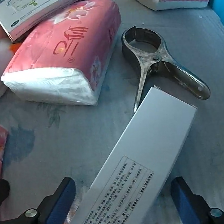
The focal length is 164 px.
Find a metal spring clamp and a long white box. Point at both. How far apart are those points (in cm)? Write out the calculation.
Metal spring clamp: pixel (152, 61), depth ≈ 13.2 cm
Long white box: pixel (131, 181), depth ≈ 9.9 cm
Difference in the image plane ≈ 9.6 cm
Depth difference = 13.2 - 9.9 = 3.3 cm
Total distance = √(difference in the image plane² + depth difference²) = √(9.6² + 3.3²) = 10.2 cm
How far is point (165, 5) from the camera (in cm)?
18.0
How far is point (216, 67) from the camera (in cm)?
15.2
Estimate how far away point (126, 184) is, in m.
0.098
